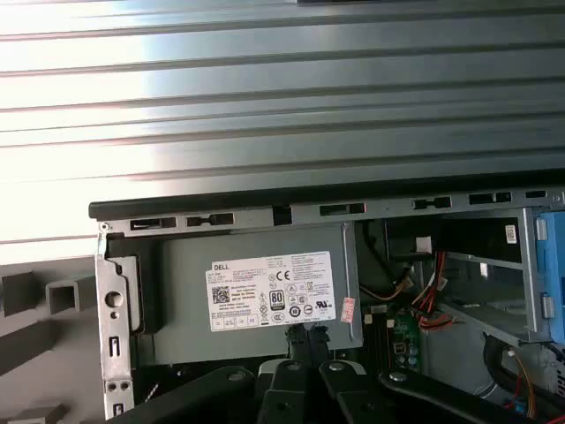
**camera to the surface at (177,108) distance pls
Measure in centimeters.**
Somewhere near 37.2 centimeters.

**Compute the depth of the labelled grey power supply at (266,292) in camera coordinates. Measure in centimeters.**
It's 21.5 centimeters away.

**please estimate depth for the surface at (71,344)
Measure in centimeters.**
Close to 35.9 centimeters.

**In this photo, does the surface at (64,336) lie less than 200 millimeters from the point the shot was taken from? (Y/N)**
N

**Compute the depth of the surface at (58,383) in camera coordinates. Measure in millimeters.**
356 millimeters or so.

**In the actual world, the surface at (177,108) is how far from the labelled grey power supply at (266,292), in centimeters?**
It's about 24.8 centimeters.

